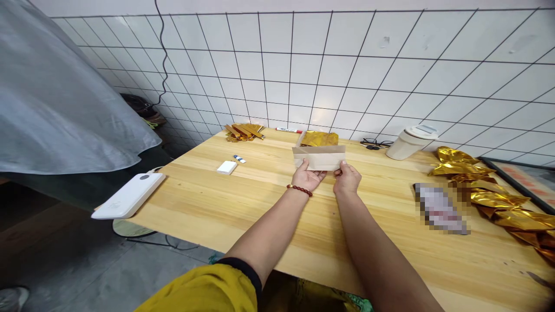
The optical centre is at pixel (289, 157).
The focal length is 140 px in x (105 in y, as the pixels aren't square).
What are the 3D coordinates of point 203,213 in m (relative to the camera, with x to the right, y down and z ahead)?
(-0.209, 0.180, 0.333)

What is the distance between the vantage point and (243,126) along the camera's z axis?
67.5 centimetres

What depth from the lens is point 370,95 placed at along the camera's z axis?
469mm

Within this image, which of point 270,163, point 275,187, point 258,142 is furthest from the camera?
point 258,142

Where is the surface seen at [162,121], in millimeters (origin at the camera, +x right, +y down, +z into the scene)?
(-781, -298, 848)

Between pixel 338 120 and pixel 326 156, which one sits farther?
pixel 338 120

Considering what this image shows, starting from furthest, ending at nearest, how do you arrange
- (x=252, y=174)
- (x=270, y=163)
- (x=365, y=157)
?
(x=365, y=157)
(x=270, y=163)
(x=252, y=174)

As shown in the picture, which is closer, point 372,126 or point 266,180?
point 266,180

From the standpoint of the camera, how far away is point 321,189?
39.4 centimetres

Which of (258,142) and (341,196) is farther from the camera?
(258,142)

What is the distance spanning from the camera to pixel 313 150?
1.289ft

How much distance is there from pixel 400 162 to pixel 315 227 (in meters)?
0.47

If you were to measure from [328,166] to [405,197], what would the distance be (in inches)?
9.94

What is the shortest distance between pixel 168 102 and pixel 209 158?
24.22 inches

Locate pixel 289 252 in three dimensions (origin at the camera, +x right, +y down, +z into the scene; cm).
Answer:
(0.0, 25.2, 27.2)

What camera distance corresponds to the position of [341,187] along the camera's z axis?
34.8 centimetres

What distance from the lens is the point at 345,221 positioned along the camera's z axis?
0.996 feet

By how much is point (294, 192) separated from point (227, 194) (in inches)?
7.26

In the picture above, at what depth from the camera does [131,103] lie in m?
0.76

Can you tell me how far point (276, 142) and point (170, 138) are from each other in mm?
980

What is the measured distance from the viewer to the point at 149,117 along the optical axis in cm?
80.7

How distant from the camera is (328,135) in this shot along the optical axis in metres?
0.63

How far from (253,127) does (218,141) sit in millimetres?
200
